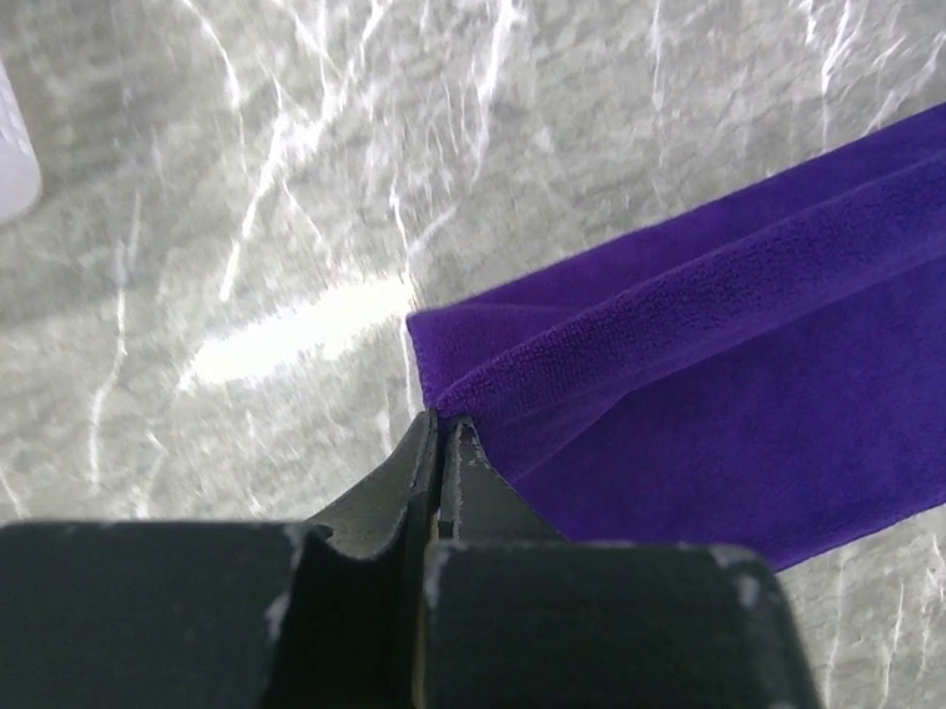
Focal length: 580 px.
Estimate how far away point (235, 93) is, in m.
0.247
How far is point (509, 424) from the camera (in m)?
0.160
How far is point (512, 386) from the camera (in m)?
0.156
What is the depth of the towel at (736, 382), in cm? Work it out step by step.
Real size: about 16.5 cm
Edge pixels: (672, 219), (805, 557)
Size in the image = sqrt((805 - 672)^2 + (557 - 219)^2) = 363 px
Depth = focal length * real size / size in the image = 580 * 16.5 / 363 = 26.4 cm
